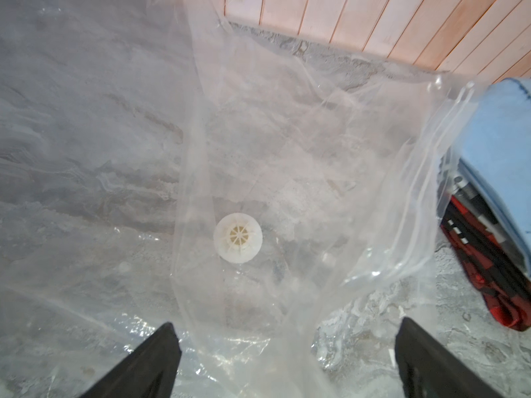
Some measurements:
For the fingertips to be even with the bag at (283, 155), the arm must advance 9.6 inches.
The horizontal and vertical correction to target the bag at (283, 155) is 0.2 inches left and 0.1 inches up.
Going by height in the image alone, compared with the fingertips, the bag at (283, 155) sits higher.
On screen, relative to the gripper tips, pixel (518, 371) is lower.
